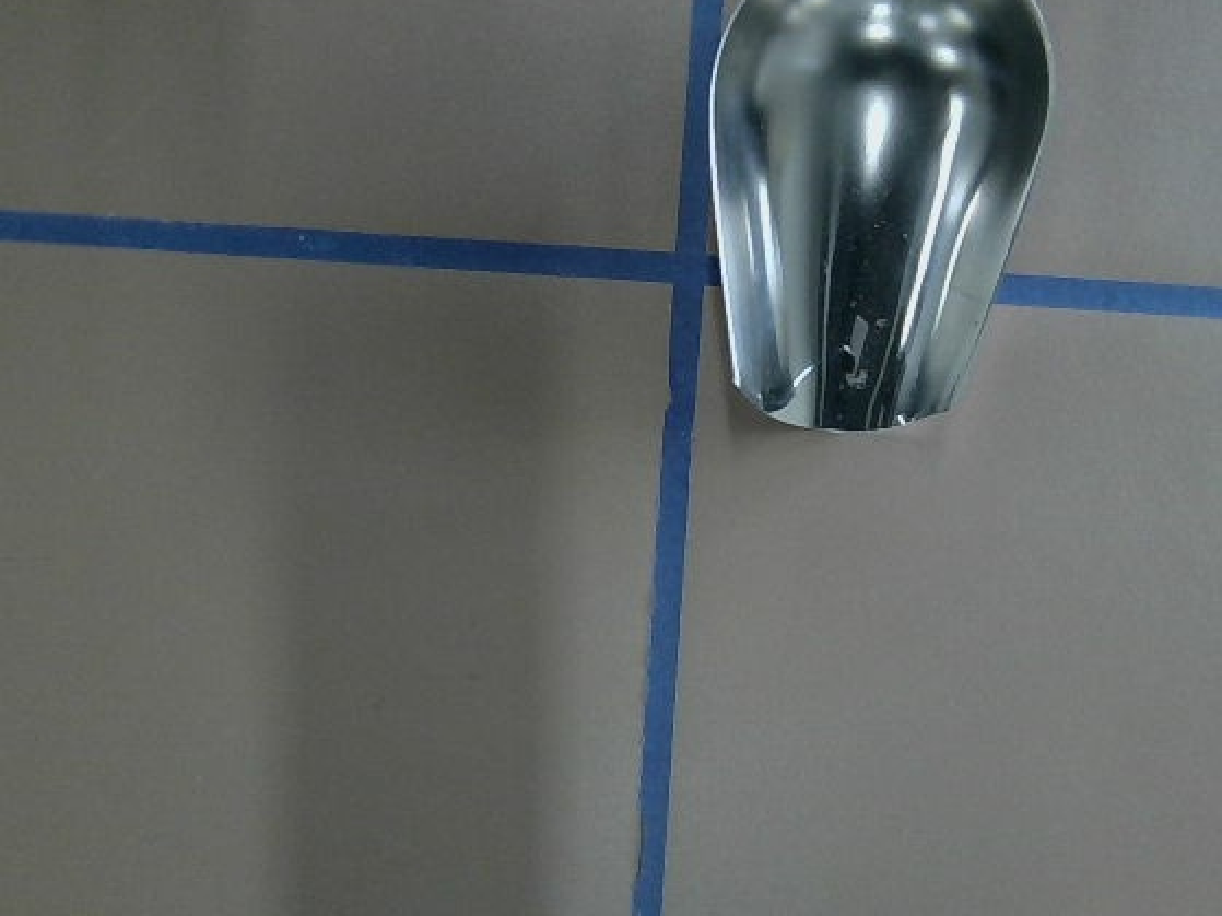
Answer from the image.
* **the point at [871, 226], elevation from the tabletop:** 30 mm
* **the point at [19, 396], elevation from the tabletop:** 0 mm
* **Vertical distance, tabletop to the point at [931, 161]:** 35 mm
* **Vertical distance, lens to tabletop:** 330 mm
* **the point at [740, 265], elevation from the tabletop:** 23 mm
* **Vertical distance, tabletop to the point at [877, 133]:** 35 mm
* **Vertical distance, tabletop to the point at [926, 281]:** 29 mm
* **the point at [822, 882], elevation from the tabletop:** 0 mm
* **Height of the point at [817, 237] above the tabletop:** 26 mm
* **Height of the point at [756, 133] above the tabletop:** 29 mm
